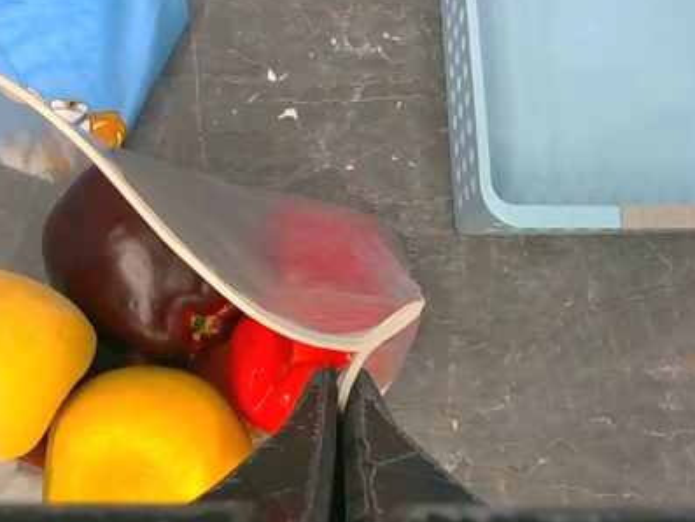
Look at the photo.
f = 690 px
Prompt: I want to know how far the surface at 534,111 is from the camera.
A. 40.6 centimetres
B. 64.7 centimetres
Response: A.

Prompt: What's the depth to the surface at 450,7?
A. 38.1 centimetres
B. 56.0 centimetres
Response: A.

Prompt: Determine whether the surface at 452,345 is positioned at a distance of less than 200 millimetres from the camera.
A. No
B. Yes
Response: A.

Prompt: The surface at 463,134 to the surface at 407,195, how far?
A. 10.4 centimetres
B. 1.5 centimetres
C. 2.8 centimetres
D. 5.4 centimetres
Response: D.

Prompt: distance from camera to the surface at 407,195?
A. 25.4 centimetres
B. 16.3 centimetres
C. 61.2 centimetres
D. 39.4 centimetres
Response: D.

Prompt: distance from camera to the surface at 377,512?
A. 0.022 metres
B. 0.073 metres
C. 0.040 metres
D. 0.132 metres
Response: B.

